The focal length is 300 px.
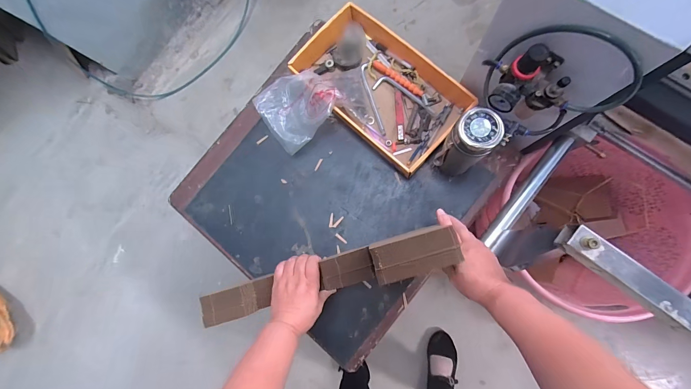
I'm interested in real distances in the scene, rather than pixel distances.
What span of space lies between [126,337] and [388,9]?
66.09 inches

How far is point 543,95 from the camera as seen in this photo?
1.446 ft

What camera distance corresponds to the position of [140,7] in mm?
1130

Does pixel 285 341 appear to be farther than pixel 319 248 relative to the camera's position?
No

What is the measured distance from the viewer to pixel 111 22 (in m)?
1.091

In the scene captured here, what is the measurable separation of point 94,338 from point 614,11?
1.847 meters

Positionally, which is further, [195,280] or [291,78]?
[195,280]

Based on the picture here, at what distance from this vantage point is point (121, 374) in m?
1.199

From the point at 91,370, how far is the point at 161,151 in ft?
3.193

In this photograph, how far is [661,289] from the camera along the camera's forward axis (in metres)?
0.329

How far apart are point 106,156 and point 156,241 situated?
0.434 m

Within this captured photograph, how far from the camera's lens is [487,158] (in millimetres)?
623

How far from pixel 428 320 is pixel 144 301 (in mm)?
1115

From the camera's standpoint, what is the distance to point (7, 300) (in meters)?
1.349

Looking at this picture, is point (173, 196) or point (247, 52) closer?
point (173, 196)

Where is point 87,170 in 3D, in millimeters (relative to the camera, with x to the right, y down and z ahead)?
(-1126, -104, 1297)

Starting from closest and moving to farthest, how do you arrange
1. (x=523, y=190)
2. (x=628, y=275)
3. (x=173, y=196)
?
(x=628, y=275)
(x=523, y=190)
(x=173, y=196)

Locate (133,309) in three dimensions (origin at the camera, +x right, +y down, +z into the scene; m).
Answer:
(-0.869, 0.472, 1.220)

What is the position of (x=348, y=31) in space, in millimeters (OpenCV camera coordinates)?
(8, -373, 680)

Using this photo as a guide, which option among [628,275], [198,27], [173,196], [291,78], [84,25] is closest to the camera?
[628,275]

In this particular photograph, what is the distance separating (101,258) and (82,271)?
119mm

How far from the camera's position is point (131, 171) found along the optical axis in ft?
4.127

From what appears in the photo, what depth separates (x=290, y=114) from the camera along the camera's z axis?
0.659 meters
